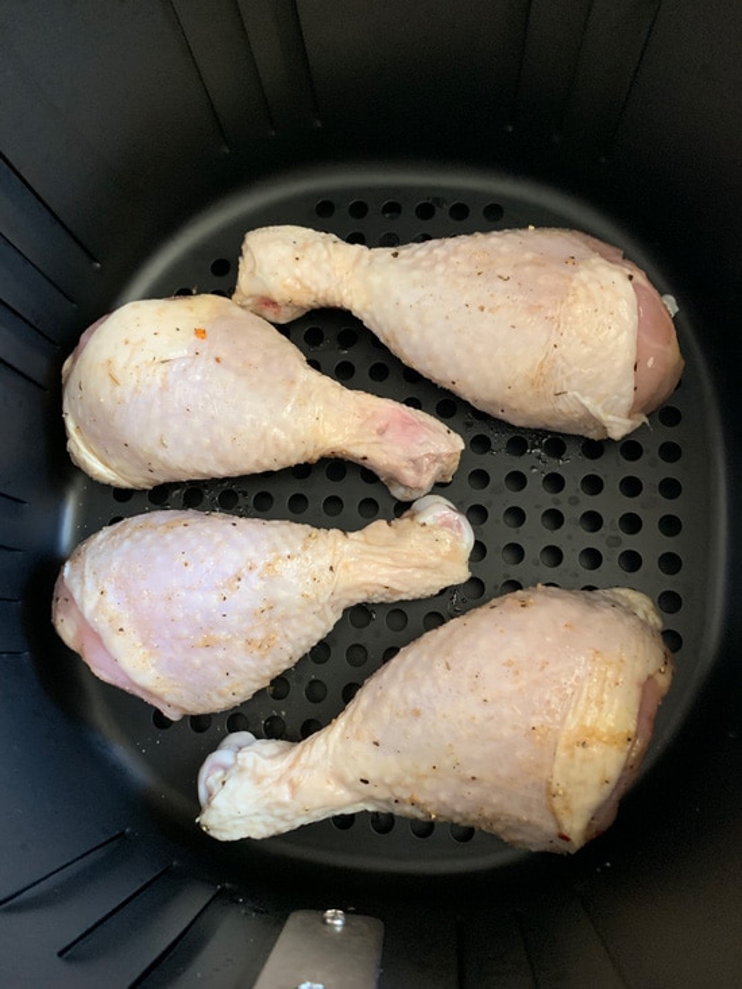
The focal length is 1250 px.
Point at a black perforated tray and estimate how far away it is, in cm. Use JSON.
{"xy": [497, 491], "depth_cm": 38.0}
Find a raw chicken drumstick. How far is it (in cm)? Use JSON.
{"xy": [474, 729], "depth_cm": 32.6}
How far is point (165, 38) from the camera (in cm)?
36.2
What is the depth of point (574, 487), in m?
0.38
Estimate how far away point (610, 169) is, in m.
0.38
